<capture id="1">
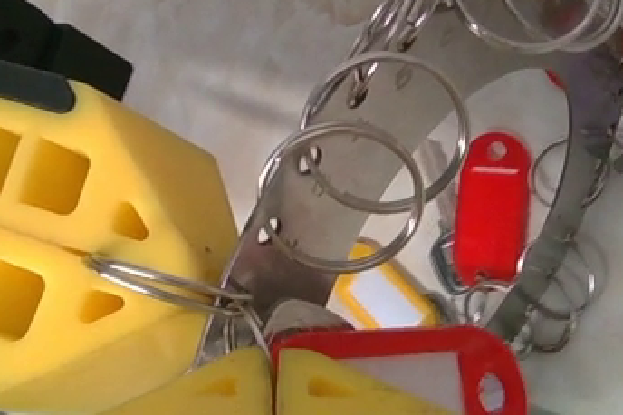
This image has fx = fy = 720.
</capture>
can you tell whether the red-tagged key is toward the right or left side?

right

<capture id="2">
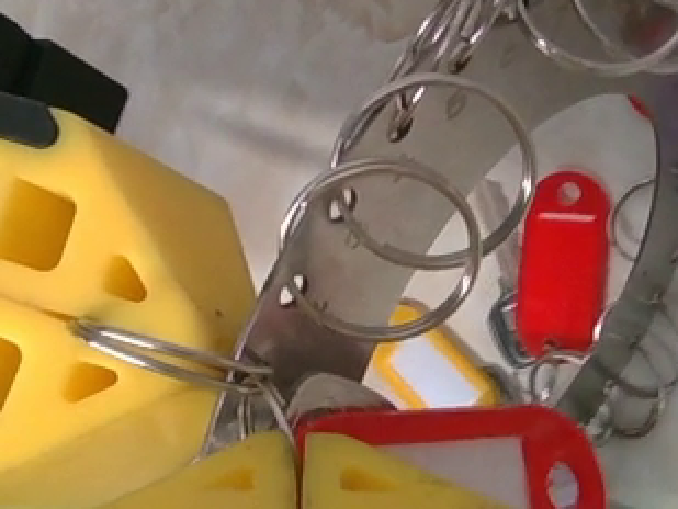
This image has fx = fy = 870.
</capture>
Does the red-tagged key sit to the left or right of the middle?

right

